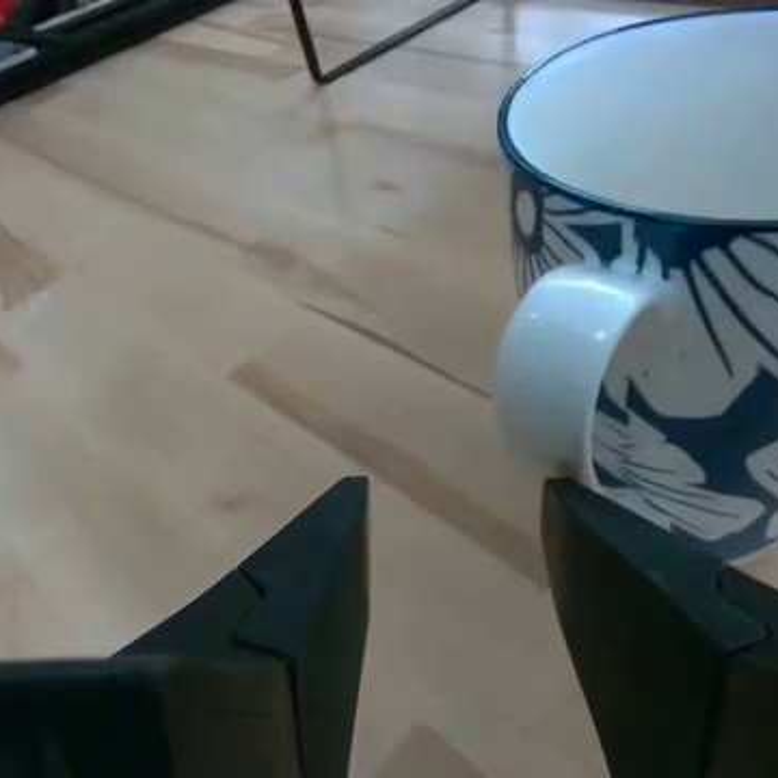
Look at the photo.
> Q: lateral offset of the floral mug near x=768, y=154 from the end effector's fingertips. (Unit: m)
right by 0.070
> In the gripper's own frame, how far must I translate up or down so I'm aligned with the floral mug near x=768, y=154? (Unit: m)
up by 0.049
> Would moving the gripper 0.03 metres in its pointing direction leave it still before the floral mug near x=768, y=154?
Yes.
